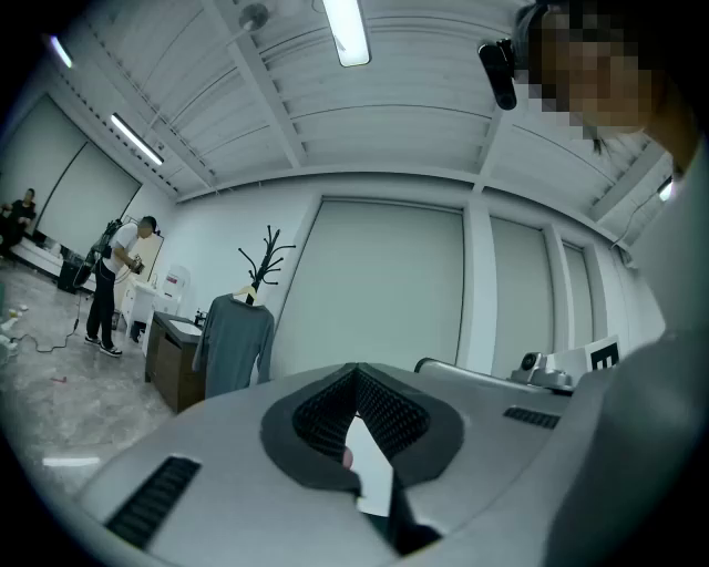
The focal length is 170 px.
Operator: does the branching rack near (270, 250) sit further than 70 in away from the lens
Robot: No
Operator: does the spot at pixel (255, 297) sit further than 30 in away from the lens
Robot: Yes
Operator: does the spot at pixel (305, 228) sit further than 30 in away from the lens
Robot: Yes
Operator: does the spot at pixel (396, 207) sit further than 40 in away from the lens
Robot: Yes
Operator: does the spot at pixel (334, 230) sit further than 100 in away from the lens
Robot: No
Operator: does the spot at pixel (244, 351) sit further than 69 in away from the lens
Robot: No
